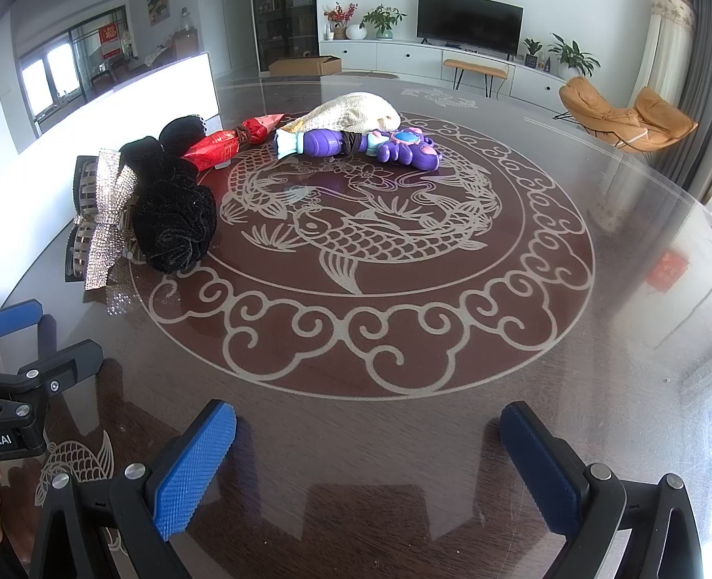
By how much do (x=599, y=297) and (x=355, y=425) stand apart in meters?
0.156

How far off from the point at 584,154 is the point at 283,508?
0.450 meters

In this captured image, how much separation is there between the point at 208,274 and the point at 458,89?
275.4cm

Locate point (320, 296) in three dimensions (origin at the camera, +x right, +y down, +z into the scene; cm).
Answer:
(-1.7, 0.3, 14.9)

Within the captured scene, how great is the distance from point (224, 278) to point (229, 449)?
90 millimetres

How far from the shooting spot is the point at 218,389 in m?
0.118

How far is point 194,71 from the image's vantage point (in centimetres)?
29.8

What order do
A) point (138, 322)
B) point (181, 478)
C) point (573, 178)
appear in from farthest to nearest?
point (573, 178), point (138, 322), point (181, 478)

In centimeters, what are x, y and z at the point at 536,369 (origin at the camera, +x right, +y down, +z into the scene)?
(8.0, 3.4, 11.9)

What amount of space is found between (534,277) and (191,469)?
0.179 metres

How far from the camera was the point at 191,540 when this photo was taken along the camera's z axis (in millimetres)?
76

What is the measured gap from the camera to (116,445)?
0.098 metres

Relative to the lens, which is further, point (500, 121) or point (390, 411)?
point (500, 121)

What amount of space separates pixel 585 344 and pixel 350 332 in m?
0.118

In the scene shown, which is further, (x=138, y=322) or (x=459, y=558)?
(x=138, y=322)

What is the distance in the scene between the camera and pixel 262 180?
0.224m

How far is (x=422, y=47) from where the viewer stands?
6.659 feet

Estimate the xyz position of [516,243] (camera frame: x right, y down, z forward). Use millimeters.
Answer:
(97, -30, 172)

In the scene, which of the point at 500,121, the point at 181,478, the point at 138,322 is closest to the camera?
the point at 181,478

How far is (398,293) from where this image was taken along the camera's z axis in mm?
149

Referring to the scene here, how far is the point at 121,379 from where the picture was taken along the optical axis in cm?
12.0

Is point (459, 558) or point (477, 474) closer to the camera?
point (459, 558)

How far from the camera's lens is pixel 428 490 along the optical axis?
0.091 metres
